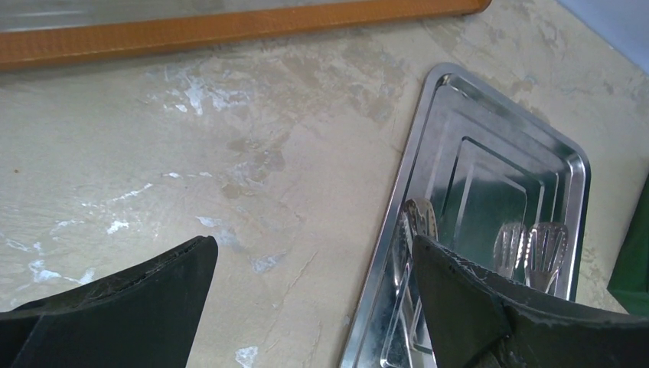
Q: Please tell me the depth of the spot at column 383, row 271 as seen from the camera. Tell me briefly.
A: Maybe 29.6 cm.
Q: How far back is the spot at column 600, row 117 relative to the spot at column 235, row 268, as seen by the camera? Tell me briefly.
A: I'd say 19.6 cm.
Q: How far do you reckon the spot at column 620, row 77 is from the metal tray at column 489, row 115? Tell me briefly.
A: About 28.3 cm, straight-line.
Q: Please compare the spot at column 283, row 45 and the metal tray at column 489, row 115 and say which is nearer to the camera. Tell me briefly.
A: The spot at column 283, row 45, by the look of it.
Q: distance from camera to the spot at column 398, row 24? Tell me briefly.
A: That's 34.1 cm.
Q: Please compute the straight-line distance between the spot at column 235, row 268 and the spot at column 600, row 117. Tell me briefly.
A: The distance is about 51.3 cm.
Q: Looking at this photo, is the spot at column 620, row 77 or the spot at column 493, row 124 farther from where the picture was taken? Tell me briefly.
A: That's the spot at column 620, row 77.
